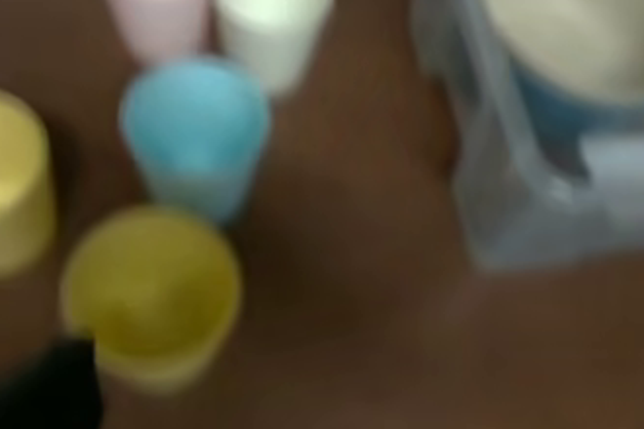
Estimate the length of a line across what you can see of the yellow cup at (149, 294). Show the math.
Physical size ≈ 7.7 cm
Endpoints: (109, 371), (191, 217)
Size in the image = √((191 - 109)² + (371 - 217)²) = 174 px
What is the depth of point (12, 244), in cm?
32.8
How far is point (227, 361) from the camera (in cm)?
35.9
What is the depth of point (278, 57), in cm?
41.6
